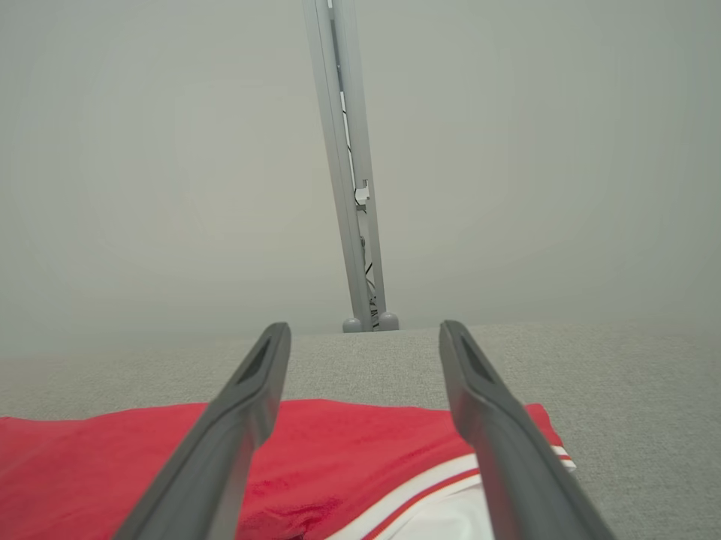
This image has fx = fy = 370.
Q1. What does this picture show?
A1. It shows a gripper's two grey fingers above red fabric with white stripes on a grey surface, with an upright metal post behind.

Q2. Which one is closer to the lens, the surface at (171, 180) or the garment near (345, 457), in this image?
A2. The garment near (345, 457) is closer to the camera.

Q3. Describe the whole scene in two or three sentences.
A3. Two grey gripper fingers reach in from the bottom of the view over a red piece of fabric with white stripes, lying on a speckled grey surface. Behind it stands a tall grey metal post with cables and small fittings, slightly tilted in the view. The background is a plain, pale grey-green wall or backdrop.

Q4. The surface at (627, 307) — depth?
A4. Depth: 25.9 in.

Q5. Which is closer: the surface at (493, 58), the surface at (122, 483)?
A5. The nearer one is the surface at (122, 483).

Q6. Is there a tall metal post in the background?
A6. Yes, there is.

